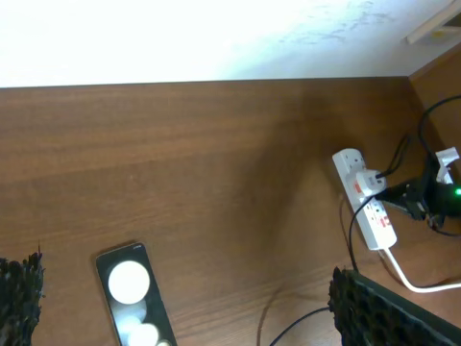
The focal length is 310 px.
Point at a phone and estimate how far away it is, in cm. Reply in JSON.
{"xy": [137, 310], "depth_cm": 42.3}
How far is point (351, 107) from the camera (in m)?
0.753
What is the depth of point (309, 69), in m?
0.691
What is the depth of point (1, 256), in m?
0.395
